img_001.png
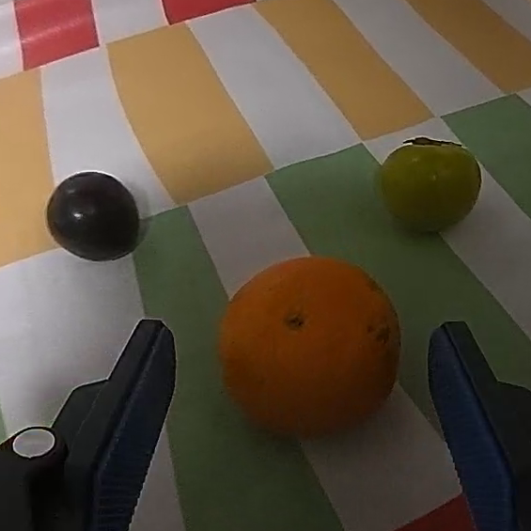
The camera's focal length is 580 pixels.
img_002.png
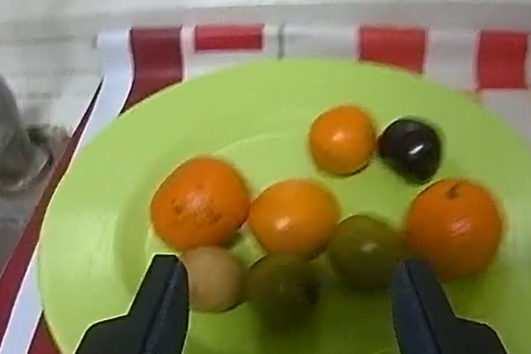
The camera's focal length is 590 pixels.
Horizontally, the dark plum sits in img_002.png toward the right.
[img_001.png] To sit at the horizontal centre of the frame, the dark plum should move right.
